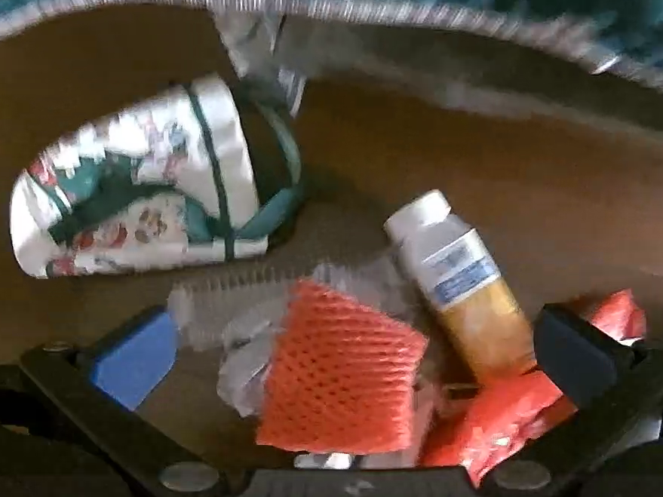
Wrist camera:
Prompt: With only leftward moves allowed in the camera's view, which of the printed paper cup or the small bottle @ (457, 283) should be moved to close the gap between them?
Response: the small bottle

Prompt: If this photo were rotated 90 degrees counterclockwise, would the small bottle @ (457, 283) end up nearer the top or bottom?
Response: top

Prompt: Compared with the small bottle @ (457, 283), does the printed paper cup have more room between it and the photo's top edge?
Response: no

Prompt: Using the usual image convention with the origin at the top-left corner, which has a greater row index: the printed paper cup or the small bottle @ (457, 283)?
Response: the small bottle

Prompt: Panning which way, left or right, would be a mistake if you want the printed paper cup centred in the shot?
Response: right

